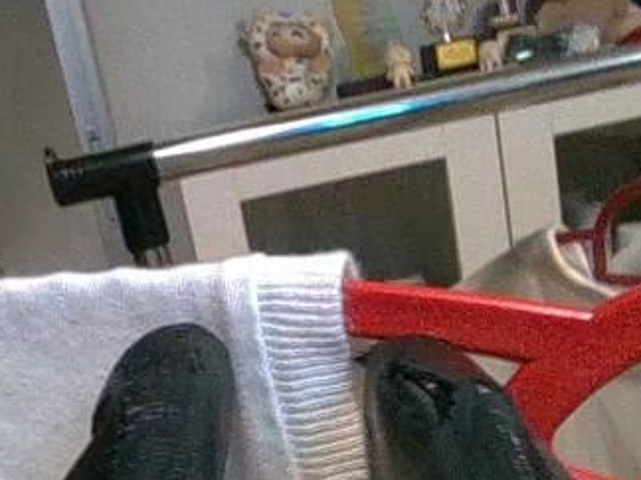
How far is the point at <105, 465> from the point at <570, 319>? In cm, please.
A straight line from the point at <105, 465> to the point at <570, 319> would be 5.6 centimetres long.
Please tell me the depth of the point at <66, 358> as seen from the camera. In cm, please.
The camera sees the point at <66, 358> at a depth of 10.9 centimetres.
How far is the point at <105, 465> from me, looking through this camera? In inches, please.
The point at <105, 465> is at a depth of 2.7 inches.
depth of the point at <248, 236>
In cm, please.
The point at <248, 236> appears at a camera distance of 90.9 centimetres.
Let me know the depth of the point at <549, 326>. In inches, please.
Seen from the camera, the point at <549, 326> lies at a depth of 3.8 inches.
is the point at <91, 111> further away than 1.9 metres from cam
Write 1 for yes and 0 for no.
0
